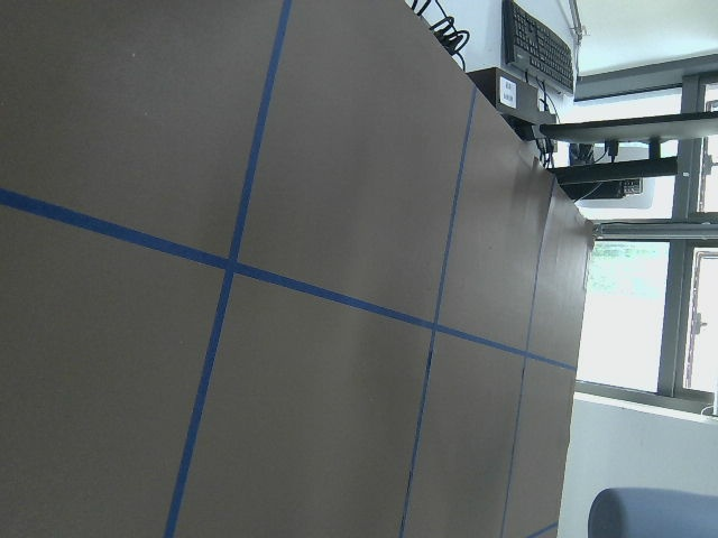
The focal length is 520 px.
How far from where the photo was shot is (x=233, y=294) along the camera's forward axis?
483 mm

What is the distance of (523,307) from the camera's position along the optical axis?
1036 millimetres

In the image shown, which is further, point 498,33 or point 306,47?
point 498,33

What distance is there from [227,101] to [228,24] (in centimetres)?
6.8

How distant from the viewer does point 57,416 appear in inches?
14.53

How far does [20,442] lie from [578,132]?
1020 millimetres

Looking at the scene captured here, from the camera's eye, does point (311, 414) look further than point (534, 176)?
No

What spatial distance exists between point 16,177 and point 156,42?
0.502ft

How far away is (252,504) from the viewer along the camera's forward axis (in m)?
0.515

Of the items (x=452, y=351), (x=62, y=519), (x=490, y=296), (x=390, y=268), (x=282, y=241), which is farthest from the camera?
(x=490, y=296)

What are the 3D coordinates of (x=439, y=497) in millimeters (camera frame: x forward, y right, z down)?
(811, 125, 352)

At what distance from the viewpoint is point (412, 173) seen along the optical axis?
70.1cm

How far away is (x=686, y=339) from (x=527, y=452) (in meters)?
1.779

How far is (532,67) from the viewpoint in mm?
1251

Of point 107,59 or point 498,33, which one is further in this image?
point 498,33

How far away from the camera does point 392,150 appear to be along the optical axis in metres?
0.662

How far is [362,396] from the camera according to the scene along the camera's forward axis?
646 millimetres

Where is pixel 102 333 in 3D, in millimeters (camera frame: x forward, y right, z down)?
(390, -192, 47)

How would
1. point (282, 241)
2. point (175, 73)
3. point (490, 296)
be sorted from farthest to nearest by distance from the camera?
point (490, 296) → point (282, 241) → point (175, 73)

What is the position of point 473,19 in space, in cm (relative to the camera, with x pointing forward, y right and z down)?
(102.9, 22.7, -49.8)

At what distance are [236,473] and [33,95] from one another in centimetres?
35.9

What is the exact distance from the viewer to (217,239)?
1.525ft

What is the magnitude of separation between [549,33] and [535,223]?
23.58 inches
